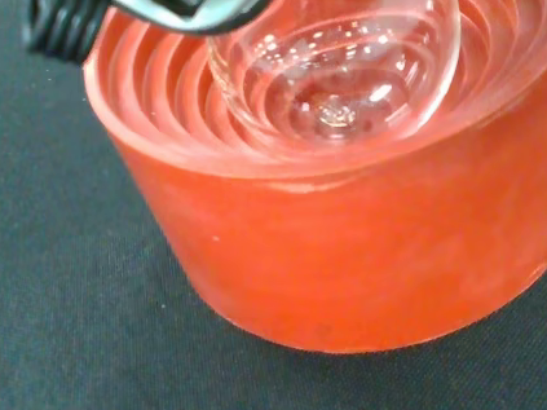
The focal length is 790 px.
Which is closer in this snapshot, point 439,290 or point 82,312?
point 439,290

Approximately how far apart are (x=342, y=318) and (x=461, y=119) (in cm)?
4.6

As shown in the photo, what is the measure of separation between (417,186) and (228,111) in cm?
5.4

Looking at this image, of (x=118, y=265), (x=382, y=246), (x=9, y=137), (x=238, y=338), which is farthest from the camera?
(x=9, y=137)

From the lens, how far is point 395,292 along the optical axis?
13.9 cm

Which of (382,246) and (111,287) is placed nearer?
(382,246)

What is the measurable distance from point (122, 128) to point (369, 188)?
4.6 centimetres

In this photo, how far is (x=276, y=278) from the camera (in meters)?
0.140

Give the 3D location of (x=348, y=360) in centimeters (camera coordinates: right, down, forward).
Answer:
(1.5, 3.0, 15.3)

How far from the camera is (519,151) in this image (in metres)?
0.128

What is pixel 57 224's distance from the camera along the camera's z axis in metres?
0.205

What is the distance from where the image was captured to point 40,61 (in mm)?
264

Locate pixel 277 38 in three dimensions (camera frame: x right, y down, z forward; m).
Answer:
(0.001, -0.031, 0.148)

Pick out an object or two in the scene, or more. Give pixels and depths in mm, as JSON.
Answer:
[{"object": "red ribbed stand", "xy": [397, 228], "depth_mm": 128}, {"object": "round-bottom flask", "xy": [352, 60], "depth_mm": 148}]

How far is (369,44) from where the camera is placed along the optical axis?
0.146m

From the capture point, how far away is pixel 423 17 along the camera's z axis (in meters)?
0.145

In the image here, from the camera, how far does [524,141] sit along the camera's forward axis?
127mm

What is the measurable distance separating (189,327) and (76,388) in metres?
0.026
